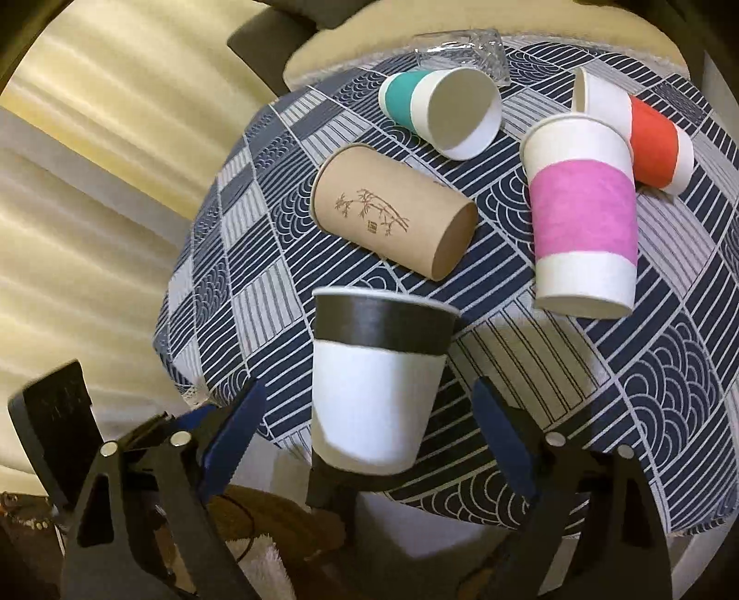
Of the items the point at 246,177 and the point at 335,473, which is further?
the point at 246,177

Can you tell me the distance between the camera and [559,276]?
10.0cm

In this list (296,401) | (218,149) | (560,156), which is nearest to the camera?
(560,156)

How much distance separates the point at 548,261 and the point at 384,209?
0.086m

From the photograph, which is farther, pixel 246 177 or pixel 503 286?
pixel 246 177

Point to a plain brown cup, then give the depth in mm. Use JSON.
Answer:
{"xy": [392, 212], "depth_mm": 141}

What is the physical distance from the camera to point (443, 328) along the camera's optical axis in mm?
120

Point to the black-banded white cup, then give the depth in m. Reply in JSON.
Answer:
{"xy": [373, 377], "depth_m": 0.112}

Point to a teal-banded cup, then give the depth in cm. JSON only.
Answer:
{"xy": [438, 111], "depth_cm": 15.1}

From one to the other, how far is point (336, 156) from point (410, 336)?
0.120 metres

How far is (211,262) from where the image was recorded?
0.321m

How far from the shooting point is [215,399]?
252 mm

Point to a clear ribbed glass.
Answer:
(462, 50)

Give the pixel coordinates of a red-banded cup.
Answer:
[647,142]

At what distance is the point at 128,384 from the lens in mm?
620

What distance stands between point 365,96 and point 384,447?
371mm

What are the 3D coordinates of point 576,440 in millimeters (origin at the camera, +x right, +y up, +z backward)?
(111, -70, -106)

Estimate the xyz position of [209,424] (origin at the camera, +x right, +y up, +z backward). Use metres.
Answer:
(-0.052, -0.039, -0.078)

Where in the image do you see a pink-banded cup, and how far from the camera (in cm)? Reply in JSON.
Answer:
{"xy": [583, 217], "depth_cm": 8.9}

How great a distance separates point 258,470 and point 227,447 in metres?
0.862

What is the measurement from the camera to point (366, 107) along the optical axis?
0.906 ft

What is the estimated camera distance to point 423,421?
12.4 cm

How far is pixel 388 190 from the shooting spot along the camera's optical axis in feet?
0.465
